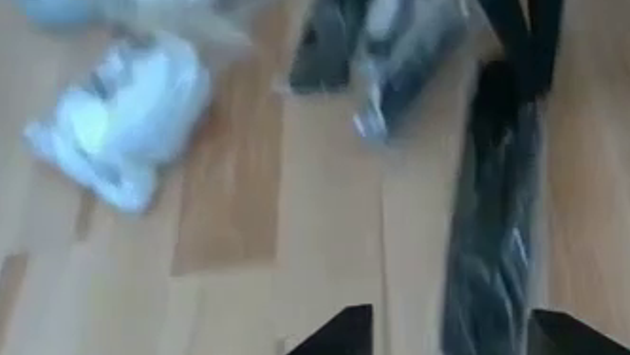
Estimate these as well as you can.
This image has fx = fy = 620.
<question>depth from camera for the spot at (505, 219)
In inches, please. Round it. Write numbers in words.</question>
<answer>Eight inches</answer>
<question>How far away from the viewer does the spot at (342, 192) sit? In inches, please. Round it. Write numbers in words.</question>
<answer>Ten inches</answer>
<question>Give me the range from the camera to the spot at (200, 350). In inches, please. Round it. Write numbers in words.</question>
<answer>Nine inches</answer>
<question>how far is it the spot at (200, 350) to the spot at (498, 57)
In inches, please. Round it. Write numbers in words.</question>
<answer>Seven inches</answer>
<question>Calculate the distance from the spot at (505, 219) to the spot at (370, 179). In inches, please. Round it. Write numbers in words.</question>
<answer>Two inches</answer>
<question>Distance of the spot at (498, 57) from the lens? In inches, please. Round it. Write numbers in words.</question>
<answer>Ten inches</answer>
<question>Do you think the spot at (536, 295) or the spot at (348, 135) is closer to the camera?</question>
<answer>The spot at (536, 295)</answer>
